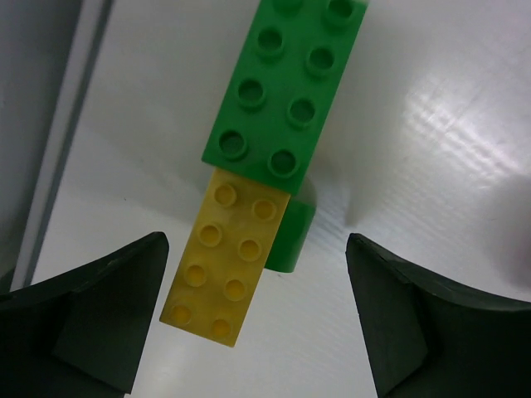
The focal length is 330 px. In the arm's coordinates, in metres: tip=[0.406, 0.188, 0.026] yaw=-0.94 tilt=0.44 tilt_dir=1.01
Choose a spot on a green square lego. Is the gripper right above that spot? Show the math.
Green square lego: at (294, 57)
Going straight down, the gripper lands at: (255, 238)
Error right in the image ≈ 0.018 m
Error up in the image ≈ 0.077 m
Image right, in the arm's axes = (cos(yaw), sin(yaw)) = (cos(-0.94), sin(-0.94)) = (0.590, -0.808)
Image up, in the arm's axes = (-sin(yaw), cos(yaw)) = (0.808, 0.590)
Move = error right * image right + error up * image up = 0.018 * (0.590, -0.808) + 0.077 * (0.808, 0.590) = (0.073, 0.031) m
Goal = tip + move = (0.406, 0.188) + (0.073, 0.031) = (0.479, 0.219) m
Distance to move = sqrt(0.073^2 + 0.031^2) = 0.079 m
Lined up (within 0.02 m)? 0.079 >= 0.02, so no
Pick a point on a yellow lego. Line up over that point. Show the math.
Yellow lego: at (241, 215)
Going straight down, the gripper lands at: (255, 238)
Error right in the image ≈ -0.001 m
Error up in the image ≈ 0.022 m
Image right, in the arm's axes = (cos(yaw), sin(yaw)) = (cos(-0.94), sin(-0.94)) = (0.590, -0.808)
Image up, in the arm's axes = (-sin(yaw), cos(yaw)) = (0.808, 0.590)
Move = error right * image right + error up * image up = -0.001 * (0.590, -0.808) + 0.022 * (0.808, 0.590) = (0.017, 0.014) m
Goal = tip + move = (0.406, 0.188) + (0.017, 0.014) = (0.423, 0.202) m
Distance to move = sqrt(0.017^2 + 0.014^2) = 0.022 m
Lined up already (within 0.02 m)? 0.022 >= 0.02, so no
